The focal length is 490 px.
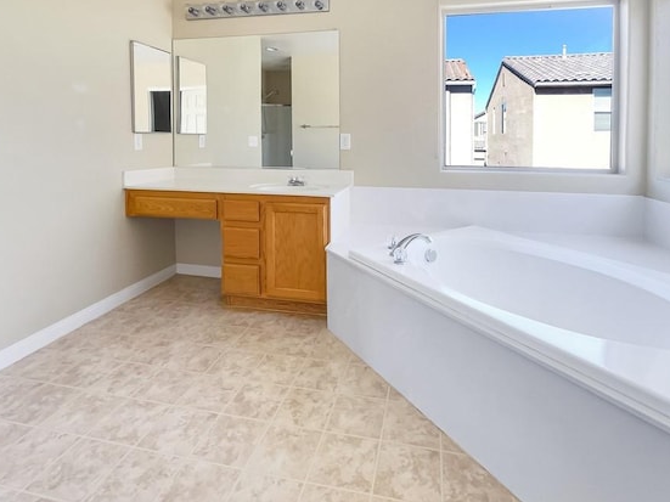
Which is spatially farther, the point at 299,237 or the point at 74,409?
the point at 299,237

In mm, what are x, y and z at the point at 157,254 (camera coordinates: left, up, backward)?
(1380, -28, -3874)

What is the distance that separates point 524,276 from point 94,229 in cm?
262

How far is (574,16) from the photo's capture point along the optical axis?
10.4 feet

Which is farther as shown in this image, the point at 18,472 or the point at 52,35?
the point at 52,35

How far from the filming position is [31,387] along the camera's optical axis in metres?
2.28

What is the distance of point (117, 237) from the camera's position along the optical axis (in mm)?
3381

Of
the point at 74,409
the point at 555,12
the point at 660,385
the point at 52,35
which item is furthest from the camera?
the point at 555,12

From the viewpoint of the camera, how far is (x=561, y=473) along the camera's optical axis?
135 cm

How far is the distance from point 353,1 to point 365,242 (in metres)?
1.74

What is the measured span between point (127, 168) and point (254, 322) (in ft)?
4.66

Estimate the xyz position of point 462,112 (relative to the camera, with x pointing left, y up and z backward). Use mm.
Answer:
(-910, 986, -3446)

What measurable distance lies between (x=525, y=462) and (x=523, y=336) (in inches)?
15.5

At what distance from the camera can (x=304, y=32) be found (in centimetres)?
353

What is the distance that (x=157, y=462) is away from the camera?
5.69 feet

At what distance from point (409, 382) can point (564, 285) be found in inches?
39.1

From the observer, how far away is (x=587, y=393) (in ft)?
4.10

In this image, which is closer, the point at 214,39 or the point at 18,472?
the point at 18,472

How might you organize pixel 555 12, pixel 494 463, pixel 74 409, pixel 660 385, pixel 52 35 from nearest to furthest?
pixel 660 385 < pixel 494 463 < pixel 74 409 < pixel 52 35 < pixel 555 12

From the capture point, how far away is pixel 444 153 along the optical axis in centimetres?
349

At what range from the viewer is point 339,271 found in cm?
280

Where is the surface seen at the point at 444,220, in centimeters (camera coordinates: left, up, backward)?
(-78, 22, -344)

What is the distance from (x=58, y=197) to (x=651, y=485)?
2.97 metres
